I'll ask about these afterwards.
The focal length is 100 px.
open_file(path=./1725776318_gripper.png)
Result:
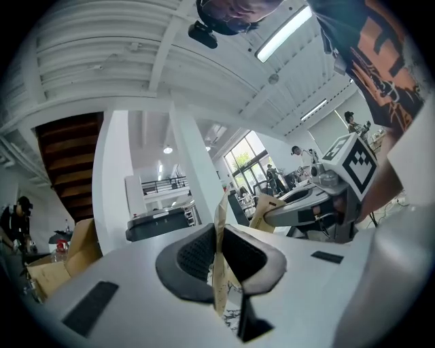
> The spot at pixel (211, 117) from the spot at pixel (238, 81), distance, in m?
0.80 metres
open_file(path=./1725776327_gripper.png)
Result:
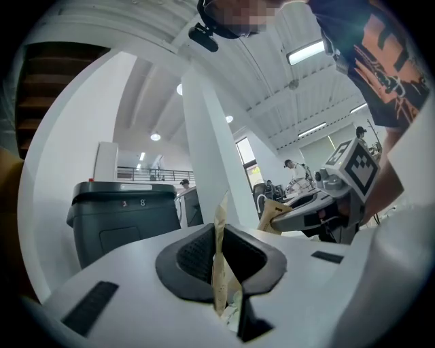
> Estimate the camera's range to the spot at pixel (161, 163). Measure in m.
4.59 metres
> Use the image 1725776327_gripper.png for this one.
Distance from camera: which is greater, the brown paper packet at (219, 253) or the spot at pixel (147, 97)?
The spot at pixel (147, 97)
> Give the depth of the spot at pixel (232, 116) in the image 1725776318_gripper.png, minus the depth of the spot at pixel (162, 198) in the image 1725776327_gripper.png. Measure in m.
1.43 metres
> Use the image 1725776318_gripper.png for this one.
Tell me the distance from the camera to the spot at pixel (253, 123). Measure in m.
2.46 metres
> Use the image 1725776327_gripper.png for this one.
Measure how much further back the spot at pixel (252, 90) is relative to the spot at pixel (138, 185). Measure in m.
1.21 metres
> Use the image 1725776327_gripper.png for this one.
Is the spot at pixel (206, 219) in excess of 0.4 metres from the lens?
Yep
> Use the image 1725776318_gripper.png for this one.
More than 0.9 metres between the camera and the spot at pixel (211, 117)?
Yep
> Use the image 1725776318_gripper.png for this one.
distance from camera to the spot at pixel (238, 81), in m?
1.38 metres
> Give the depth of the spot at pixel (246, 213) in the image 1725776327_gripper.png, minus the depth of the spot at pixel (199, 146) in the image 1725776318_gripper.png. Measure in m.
-0.50 metres
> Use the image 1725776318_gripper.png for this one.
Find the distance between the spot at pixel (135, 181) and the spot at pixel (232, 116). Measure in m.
2.18 metres
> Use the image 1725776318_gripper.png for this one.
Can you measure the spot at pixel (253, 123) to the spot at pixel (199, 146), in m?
2.14 metres
